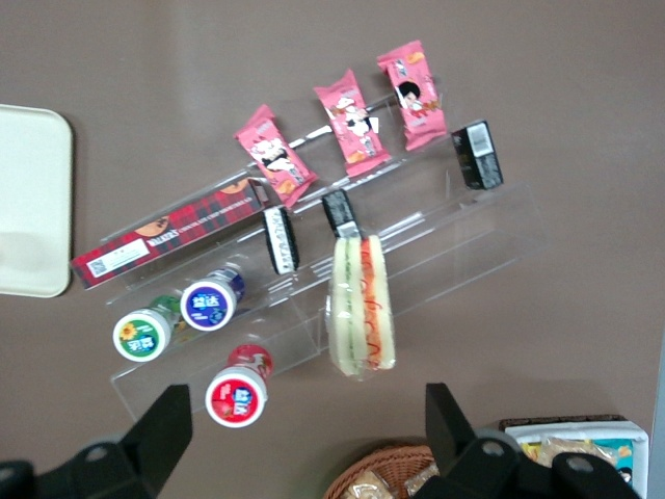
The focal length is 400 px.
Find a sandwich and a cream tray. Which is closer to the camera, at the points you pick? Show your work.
Sandwich: pixel (362, 306), depth ≈ 37.9 cm
Cream tray: pixel (30, 207), depth ≈ 56.6 cm
Depths: 37.9 < 56.6
Closer to the camera: sandwich
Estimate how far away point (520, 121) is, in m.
0.569
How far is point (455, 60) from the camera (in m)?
0.556
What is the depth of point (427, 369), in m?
0.618
